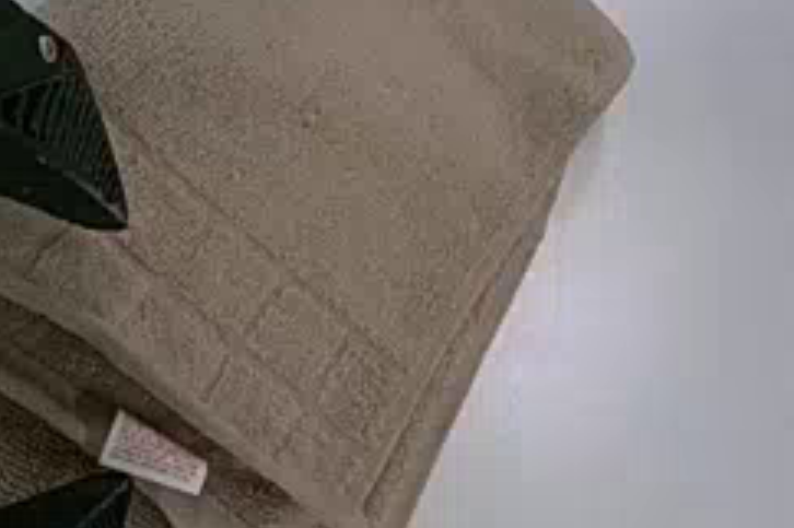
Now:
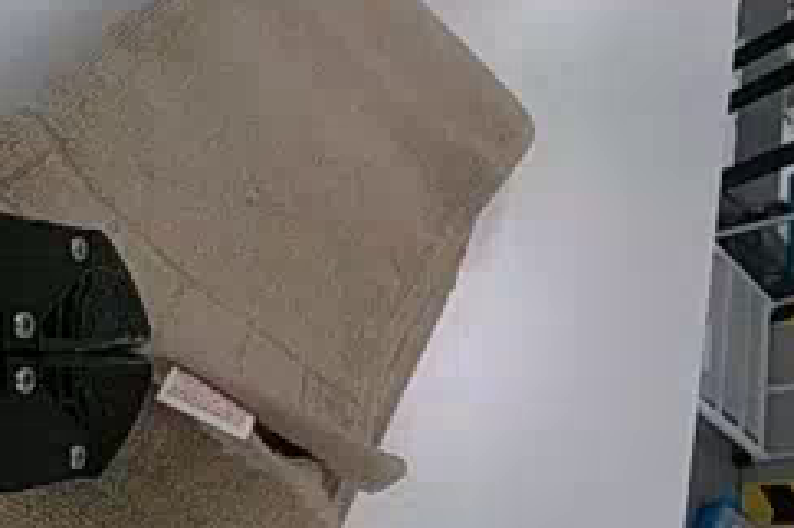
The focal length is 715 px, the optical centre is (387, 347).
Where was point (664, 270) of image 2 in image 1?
[780, 220]
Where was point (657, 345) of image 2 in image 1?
[776, 305]
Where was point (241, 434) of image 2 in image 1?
moved
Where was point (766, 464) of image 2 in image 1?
out of view
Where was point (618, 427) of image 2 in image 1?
[734, 398]
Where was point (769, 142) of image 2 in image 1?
out of view
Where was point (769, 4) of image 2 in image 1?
out of view
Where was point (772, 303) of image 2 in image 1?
out of view
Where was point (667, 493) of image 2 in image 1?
out of view
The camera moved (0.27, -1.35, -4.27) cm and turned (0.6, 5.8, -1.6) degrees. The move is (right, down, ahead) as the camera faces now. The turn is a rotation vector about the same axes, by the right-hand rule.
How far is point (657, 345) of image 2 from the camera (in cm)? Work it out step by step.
Match in image 1: (776, 305)
Lens distortion: small
Without the rotation = (776, 305) rotated by (-0.6, -5.8, 1.6) degrees = (688, 324)
Parallax in x = 688 − 657 = 31 px
Pixels from centre = 688 − 387 = 301 px
Depth = (focal length × move right − pixels from centre × move ahead) ÷ parallax = (715 × 0.27 − 301 × (-4.27)) ÷ 31 = (193.05 − (-1285.27)) ÷ 31 = 1478.32 ÷ 31 = 47.7 cm
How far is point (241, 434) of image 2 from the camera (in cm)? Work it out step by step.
Match in image 1: it moved, so can't triangulate
Depth ≈ 24.1 cm
